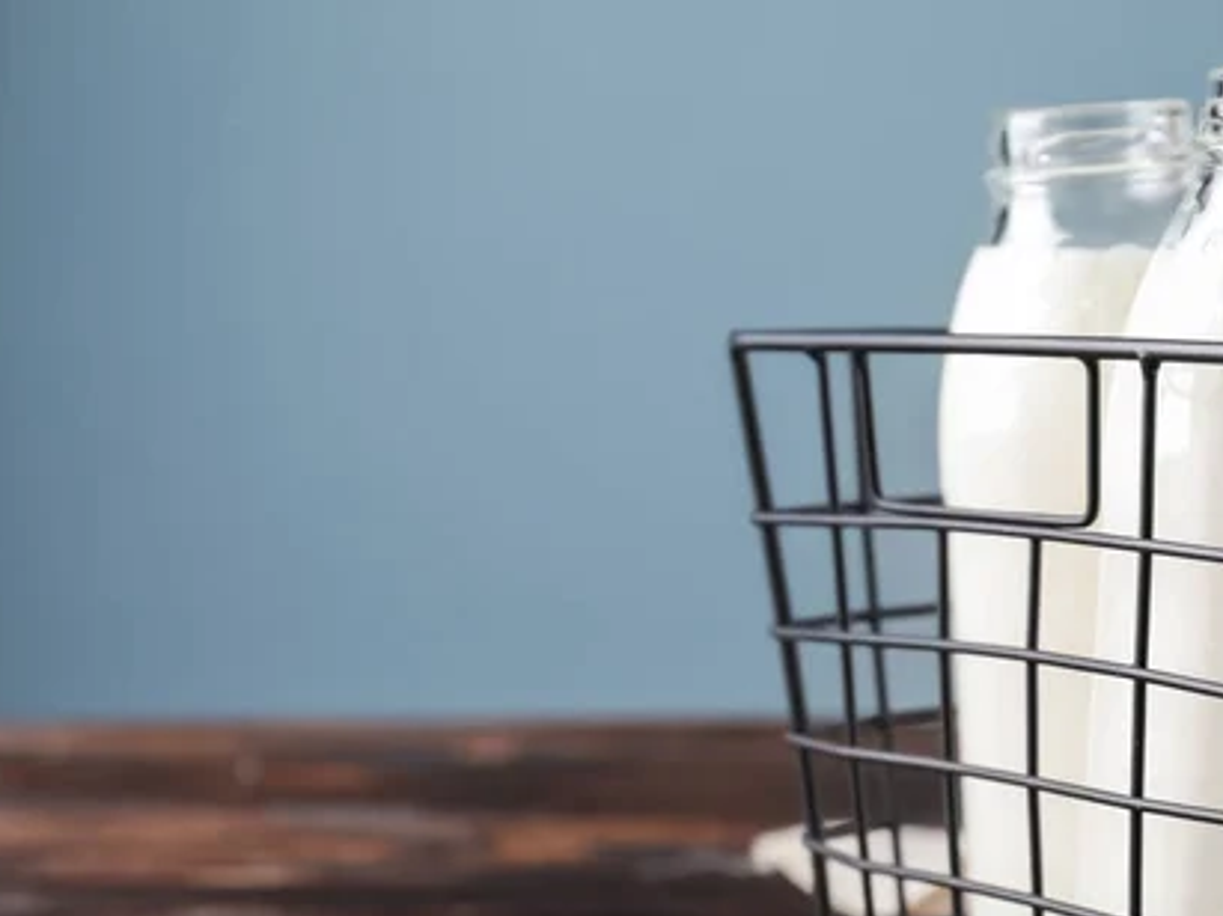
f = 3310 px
How much distance lies between the bottle rim at (1090,141) and the point at (1182,750), point to point in inches? Tell me briefly.
It's about 5.4 in.
Along the viewing direction, how far away is the point at (1022,590) in inches? Tell me briefly.
Around 27.0 in.
Compute the depth of the bottle rim at (1090,141) in camera coordinates. Answer in inches. Tell me briefly.
That's 27.1 in.
Let me know whether the point at (1182,750) is farther from the camera than 14 in. Reply YES or NO.
YES
From the camera, how far is the point at (977,881) in inches? Tell me briefly.
Around 27.5 in.
